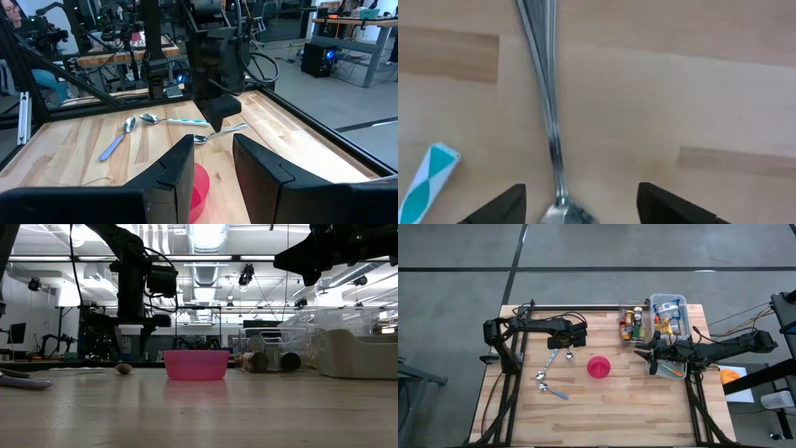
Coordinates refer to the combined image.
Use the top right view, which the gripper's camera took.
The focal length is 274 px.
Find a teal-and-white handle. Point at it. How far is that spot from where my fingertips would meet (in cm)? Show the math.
Where the fingertips would meet: pixel (583, 194), depth ≈ 11.0 cm
Teal-and-white handle: pixel (421, 194), depth ≈ 13.4 cm
Ahead = object depth - fingertip depth = 13.4 - 11.0 = 2.4 cm
Right of the fingertips ≈ -7.8 cm
Down from the fingertips ≈ 0.5 cm
Total distance = √(ahead² + right² + down²) = √(2.4² + (-7.8)² + 0.5²) = 8.2 cm
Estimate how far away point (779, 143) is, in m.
0.14
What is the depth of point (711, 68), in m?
0.13
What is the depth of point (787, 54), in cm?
13.2
